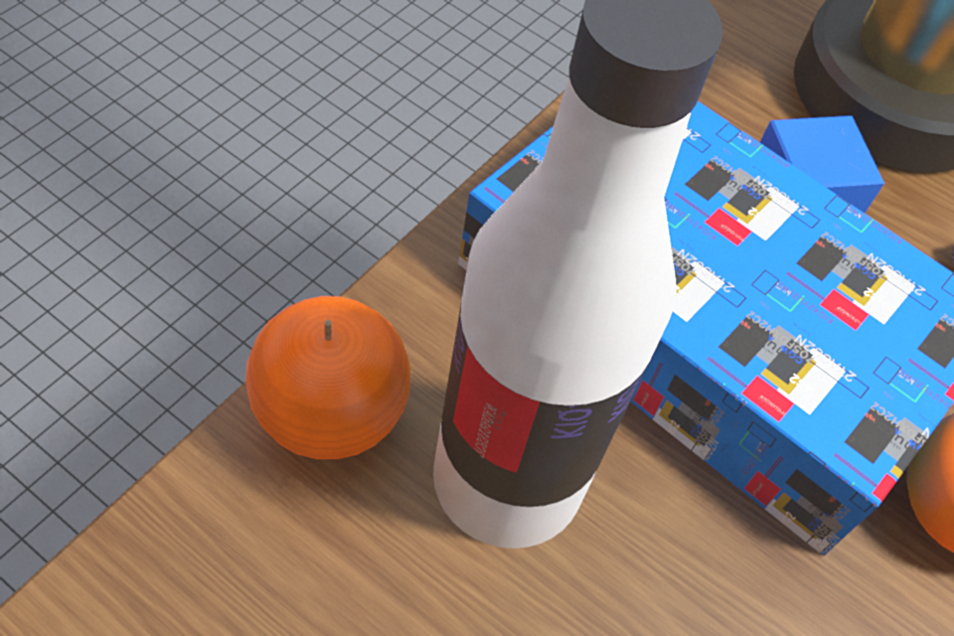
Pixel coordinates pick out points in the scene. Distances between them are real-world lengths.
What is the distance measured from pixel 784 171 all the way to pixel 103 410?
32.85 inches

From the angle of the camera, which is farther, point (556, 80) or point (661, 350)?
point (556, 80)

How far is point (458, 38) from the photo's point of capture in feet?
4.74

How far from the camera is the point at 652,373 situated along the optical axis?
41.3 centimetres

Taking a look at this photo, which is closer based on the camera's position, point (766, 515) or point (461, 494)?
point (461, 494)

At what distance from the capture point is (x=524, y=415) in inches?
12.22

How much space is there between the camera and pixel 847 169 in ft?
1.53

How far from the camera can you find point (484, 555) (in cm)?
39.5

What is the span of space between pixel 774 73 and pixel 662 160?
351 millimetres

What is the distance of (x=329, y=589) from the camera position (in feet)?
1.25

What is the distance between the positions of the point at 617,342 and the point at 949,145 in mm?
311

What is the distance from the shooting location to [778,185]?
44.4cm

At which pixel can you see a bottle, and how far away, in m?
[572, 278], 0.266 m

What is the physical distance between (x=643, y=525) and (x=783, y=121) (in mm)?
200

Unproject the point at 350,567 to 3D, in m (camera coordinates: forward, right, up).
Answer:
(0.386, -0.047, -0.092)

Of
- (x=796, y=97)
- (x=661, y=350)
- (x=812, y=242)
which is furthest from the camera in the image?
(x=796, y=97)

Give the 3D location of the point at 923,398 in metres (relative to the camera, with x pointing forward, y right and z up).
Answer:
(0.393, 0.168, -0.030)

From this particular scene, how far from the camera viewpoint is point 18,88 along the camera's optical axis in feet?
4.29
